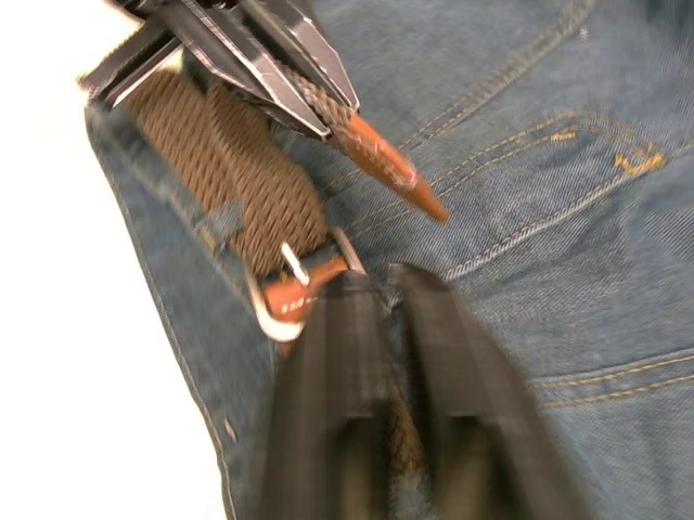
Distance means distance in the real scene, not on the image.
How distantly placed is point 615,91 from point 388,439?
0.690 ft

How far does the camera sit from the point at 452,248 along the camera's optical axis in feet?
0.571

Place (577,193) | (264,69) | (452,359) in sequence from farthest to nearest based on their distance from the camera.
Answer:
(577,193) > (264,69) > (452,359)

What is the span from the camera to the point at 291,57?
121 mm

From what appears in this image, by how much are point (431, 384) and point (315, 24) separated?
10.9 centimetres

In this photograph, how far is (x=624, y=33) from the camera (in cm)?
21.2

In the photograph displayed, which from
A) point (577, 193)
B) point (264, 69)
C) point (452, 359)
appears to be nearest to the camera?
point (452, 359)

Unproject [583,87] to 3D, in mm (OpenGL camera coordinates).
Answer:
(114, 81, -202)

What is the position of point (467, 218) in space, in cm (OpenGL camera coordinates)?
(5.1, 1.6, -17.8)

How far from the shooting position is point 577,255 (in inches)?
6.64

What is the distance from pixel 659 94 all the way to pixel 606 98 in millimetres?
24

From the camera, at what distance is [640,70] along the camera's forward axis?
204 millimetres

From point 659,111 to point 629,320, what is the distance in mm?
103

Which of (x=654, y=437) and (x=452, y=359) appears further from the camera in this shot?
(x=654, y=437)

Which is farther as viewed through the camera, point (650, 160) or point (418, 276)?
point (650, 160)

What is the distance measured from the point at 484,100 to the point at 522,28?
50mm

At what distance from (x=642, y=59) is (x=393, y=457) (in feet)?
0.769

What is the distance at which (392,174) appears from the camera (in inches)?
4.67

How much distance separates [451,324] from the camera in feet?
0.231

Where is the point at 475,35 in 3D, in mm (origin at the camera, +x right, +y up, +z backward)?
(67, 116, -220)

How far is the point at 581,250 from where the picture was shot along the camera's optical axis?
6.65 inches

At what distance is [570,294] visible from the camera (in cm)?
16.5
